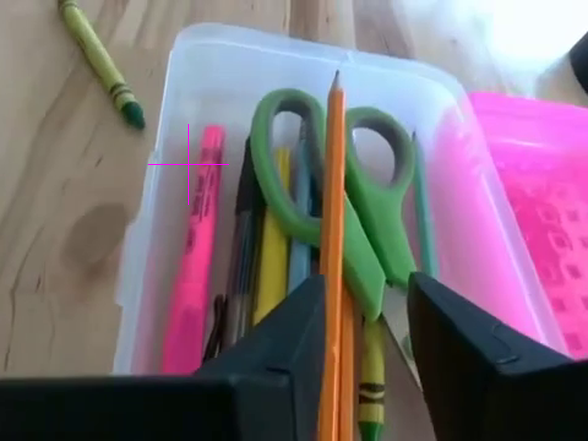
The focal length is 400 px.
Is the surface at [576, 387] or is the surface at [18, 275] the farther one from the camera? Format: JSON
{"answer": "surface at [18, 275]"}
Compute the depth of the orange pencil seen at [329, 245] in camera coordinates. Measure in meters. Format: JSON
{"answer_m": 0.125}
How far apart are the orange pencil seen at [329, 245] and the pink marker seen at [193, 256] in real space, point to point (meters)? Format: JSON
{"answer_m": 0.049}
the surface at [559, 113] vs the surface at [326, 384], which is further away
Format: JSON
{"answer": "surface at [559, 113]"}
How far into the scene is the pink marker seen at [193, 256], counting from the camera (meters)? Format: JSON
{"answer_m": 0.140}
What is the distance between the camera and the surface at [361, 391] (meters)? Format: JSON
{"answer_m": 0.123}
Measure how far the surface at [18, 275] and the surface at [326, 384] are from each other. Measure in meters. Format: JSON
{"answer_m": 0.104}
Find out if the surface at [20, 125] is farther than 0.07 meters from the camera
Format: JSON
{"answer": true}
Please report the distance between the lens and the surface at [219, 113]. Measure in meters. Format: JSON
{"answer_m": 0.191}
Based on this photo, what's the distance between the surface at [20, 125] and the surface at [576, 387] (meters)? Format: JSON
{"answer_m": 0.191}
